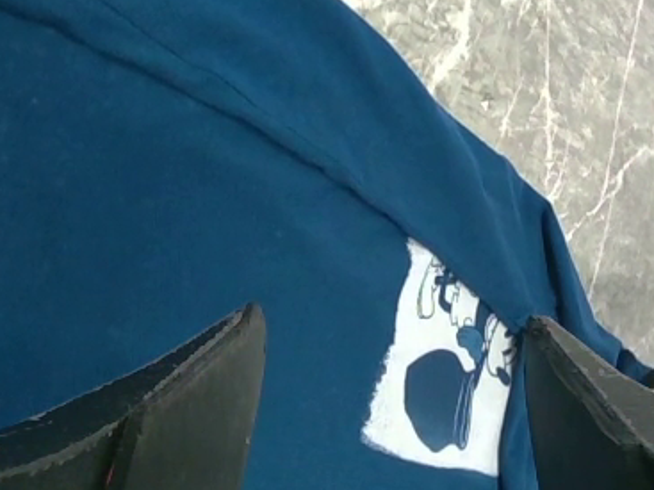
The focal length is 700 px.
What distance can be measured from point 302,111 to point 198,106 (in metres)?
0.05

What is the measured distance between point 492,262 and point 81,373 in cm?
25.4

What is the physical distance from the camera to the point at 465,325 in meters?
0.42

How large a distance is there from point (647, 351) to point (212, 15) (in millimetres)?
558

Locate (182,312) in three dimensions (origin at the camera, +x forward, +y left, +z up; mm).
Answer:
(283, 56, -27)

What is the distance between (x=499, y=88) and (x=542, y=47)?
2.95 inches

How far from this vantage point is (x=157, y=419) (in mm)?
95

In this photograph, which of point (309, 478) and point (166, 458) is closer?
point (166, 458)

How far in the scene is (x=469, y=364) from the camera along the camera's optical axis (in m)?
0.43

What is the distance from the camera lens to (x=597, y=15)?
22.66 inches

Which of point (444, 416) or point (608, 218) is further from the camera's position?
point (608, 218)

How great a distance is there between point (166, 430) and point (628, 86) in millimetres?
634

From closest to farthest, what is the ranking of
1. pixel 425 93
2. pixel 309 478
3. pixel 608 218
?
pixel 309 478 → pixel 425 93 → pixel 608 218

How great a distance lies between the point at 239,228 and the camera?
0.30 metres

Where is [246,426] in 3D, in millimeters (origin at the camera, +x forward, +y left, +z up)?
(141, 16, -36)

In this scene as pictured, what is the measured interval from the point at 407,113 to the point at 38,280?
198 millimetres

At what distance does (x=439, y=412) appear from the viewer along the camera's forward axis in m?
0.40

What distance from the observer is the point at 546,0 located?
508 mm

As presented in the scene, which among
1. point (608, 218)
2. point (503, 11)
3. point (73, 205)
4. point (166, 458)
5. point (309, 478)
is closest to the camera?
point (166, 458)

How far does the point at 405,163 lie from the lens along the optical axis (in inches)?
14.52

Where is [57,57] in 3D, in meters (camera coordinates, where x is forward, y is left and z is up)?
(0.250, 0.091, 0.064)

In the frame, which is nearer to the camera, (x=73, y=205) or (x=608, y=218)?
(x=73, y=205)

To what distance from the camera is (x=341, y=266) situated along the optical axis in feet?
1.13
